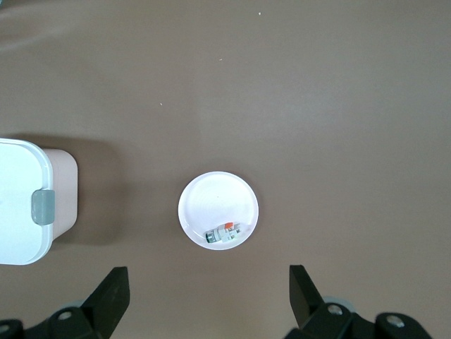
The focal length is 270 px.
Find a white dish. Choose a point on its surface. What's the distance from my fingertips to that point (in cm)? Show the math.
Where the fingertips would meet: at (209, 270), depth ≈ 16.4 cm
White dish: at (218, 198), depth ≈ 63.5 cm
Ahead = object depth - fingertip depth = 63.5 - 16.4 = 47.1 cm
Right of the fingertips ≈ -0.9 cm
Down from the fingertips ≈ 0.4 cm
Straight-line distance = √(ahead² + right² + down²) = √(47.1² + (-0.9)² + 0.4²) = 47.1 cm
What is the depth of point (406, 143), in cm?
61.1
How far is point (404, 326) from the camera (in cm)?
9.1
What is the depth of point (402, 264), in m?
0.641
